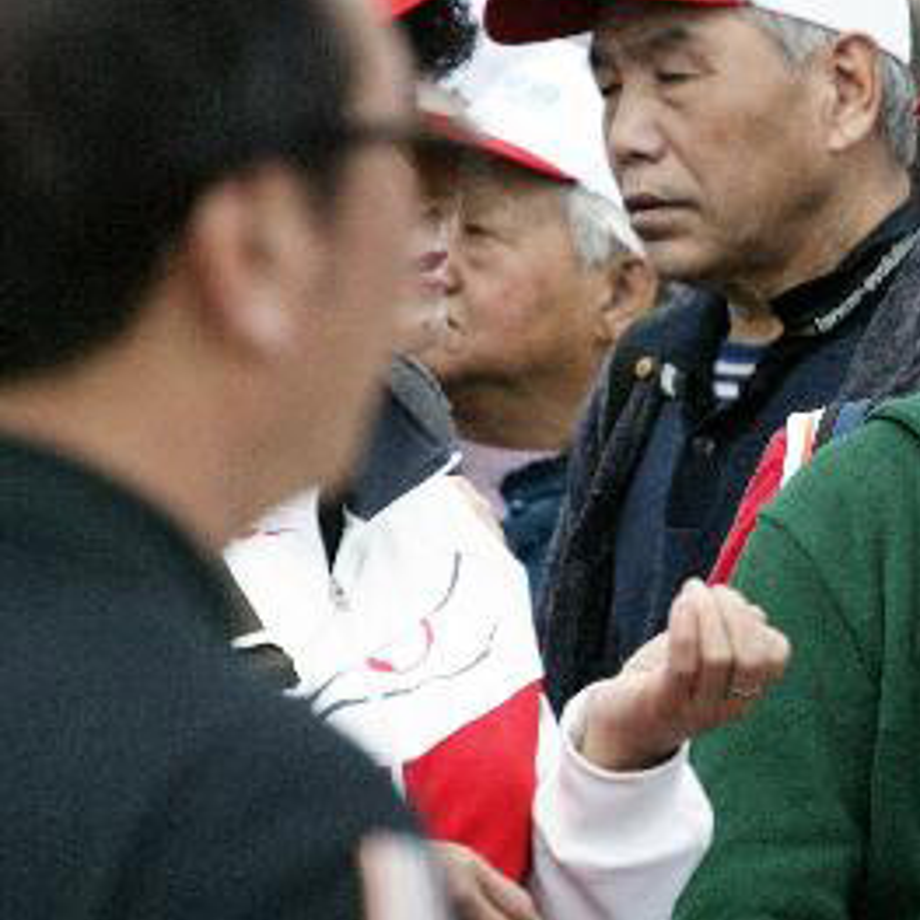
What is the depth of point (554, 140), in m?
11.12
